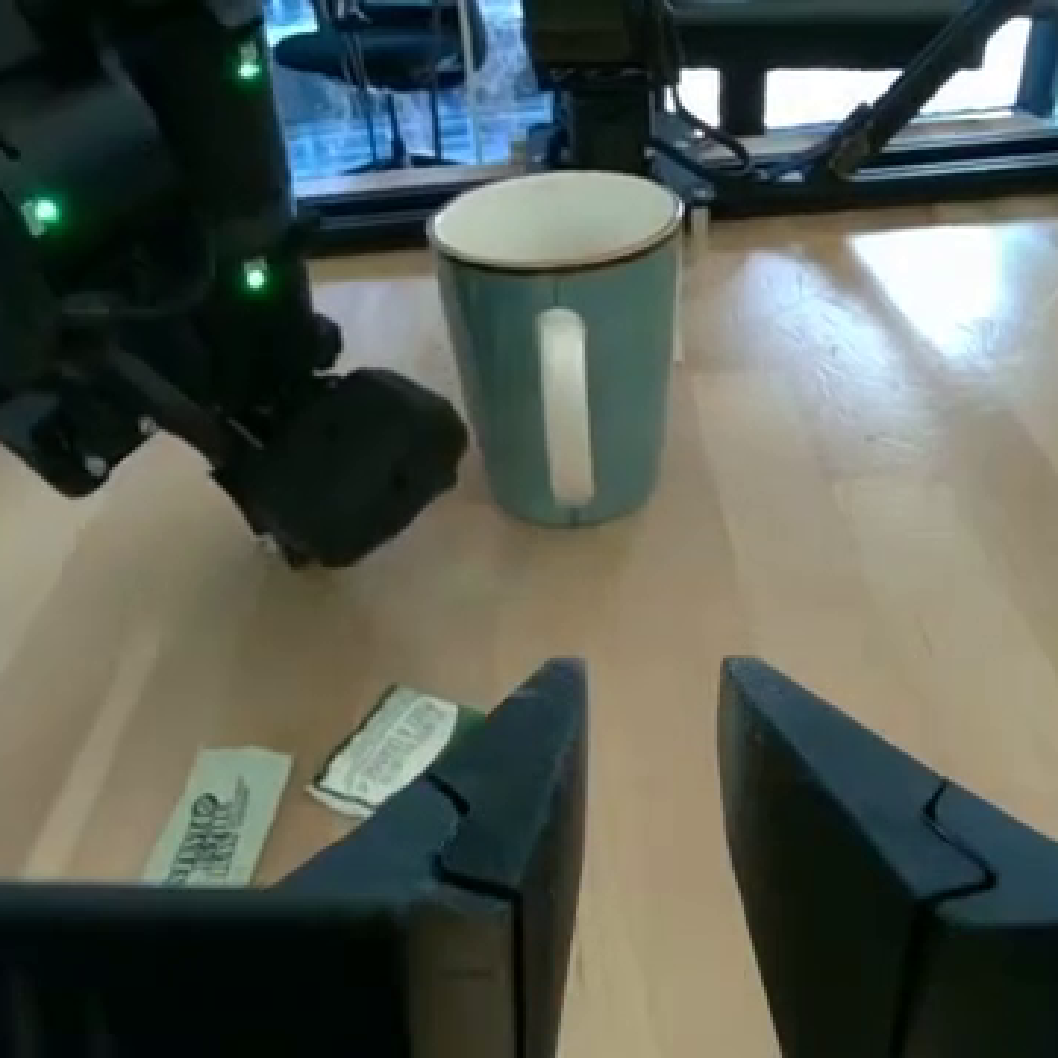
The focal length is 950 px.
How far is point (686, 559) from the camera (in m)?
0.38
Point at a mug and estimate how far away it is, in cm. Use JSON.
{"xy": [548, 263], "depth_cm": 31.9}
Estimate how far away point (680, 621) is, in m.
0.35
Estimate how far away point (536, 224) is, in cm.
36.8
